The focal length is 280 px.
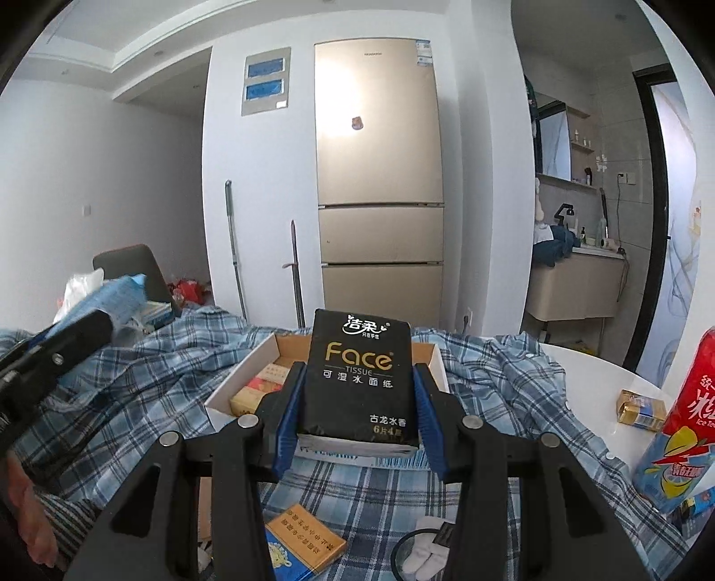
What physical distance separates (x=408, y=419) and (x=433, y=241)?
1.10 metres

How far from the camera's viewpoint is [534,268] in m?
1.23

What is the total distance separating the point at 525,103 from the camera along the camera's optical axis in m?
0.91

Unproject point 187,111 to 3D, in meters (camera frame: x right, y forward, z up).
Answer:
(-2.155, 2.375, 2.363)

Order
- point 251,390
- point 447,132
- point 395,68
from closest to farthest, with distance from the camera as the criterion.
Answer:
point 251,390
point 395,68
point 447,132

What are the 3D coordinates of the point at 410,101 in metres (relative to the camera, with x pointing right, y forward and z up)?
(0.226, 0.920, 0.826)

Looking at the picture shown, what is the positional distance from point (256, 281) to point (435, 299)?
46.59 inches

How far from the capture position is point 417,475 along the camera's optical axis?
0.21 meters

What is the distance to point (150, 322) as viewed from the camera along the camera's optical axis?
1.551 feet

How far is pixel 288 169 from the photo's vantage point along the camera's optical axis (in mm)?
1523

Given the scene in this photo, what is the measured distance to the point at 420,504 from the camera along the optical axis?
177 mm

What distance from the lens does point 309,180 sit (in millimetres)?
1539

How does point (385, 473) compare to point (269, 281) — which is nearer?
point (385, 473)

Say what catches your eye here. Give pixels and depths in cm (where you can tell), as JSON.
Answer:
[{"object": "red iced-tea bottle", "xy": [688, 429]}, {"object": "orange packet", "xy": [304, 541]}, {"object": "small yellow box", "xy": [641, 409]}, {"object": "white table", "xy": [594, 371]}, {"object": "white cardboard box", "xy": [237, 380], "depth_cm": 29.8}]

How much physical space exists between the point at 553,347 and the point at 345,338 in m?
0.47

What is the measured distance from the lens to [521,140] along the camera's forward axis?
982mm

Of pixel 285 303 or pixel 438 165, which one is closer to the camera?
pixel 438 165
